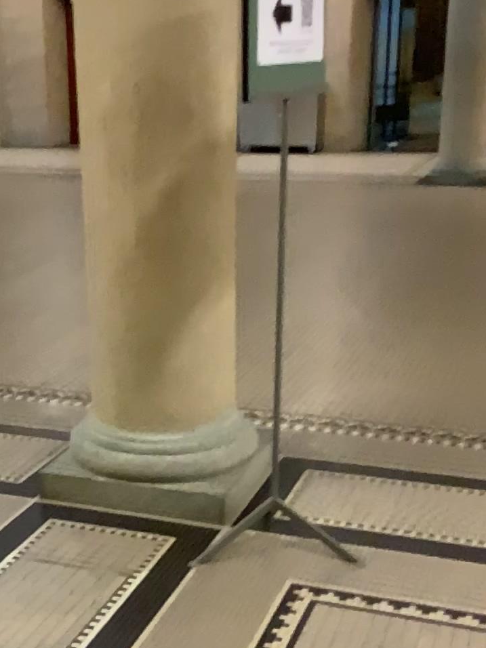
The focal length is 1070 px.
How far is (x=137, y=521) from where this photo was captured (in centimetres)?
370

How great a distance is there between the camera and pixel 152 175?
3568 millimetres

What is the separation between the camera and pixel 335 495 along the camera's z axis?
389 cm

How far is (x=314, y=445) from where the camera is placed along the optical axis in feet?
14.4

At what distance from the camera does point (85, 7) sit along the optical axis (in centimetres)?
346

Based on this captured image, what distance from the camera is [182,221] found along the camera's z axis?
11.8 ft

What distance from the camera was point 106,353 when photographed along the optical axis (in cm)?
377

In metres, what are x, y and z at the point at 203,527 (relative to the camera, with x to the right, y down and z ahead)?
(-0.14, 0.70, 3.65)

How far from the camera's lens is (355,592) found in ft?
10.5

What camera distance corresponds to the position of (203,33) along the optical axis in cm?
346

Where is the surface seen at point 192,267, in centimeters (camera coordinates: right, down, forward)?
(-17, -19, 363)
